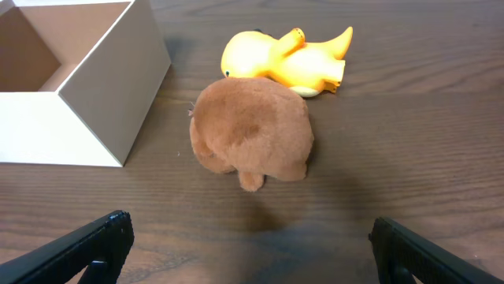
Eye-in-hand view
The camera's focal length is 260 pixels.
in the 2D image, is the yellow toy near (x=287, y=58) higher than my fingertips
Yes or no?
Yes.

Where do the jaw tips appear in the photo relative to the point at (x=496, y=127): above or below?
In the photo, the jaw tips are below the point at (x=496, y=127).

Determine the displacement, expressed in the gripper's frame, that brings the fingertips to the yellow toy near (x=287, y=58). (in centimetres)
You'd move 4 centimetres to the right, 4 centimetres up and 21 centimetres forward.

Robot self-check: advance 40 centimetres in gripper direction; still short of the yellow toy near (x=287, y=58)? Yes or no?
no

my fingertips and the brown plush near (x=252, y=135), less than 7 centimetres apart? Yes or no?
no

